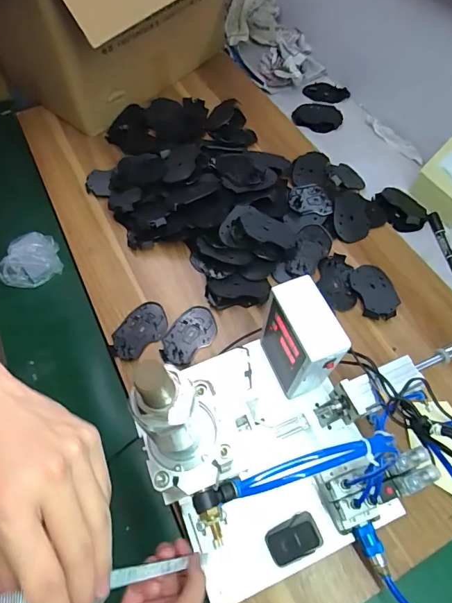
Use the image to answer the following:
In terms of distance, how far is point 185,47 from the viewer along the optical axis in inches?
39.72

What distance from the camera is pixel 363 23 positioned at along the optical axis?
48.94 inches

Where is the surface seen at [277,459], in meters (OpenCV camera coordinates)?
(0.073, 0.224, 0.579)

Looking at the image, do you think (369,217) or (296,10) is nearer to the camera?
(369,217)

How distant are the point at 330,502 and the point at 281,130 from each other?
838mm

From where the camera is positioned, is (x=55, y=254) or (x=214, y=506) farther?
(x=55, y=254)

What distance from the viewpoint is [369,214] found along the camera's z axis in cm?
83.1

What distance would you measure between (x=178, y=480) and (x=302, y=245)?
1.834ft

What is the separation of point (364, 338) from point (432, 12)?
1.071 metres

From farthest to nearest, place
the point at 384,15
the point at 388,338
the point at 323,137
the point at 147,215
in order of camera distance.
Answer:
the point at 384,15, the point at 323,137, the point at 147,215, the point at 388,338

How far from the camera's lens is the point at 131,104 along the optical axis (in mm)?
937

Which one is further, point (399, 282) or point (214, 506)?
point (399, 282)

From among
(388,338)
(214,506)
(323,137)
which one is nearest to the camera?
(214,506)

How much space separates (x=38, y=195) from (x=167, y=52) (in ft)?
1.693

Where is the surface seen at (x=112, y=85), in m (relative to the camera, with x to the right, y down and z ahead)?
(-0.264, -0.501, 0.878)

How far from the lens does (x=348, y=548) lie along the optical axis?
21.77 inches

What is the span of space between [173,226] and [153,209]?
0.226 feet

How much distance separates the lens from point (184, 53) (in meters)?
1.029

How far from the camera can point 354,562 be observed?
0.547m

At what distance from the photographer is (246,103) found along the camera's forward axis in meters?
1.024

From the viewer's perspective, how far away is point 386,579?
501 millimetres

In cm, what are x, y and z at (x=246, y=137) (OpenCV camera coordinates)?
(4.8, -39.3, 91.8)

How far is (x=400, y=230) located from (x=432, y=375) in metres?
0.344
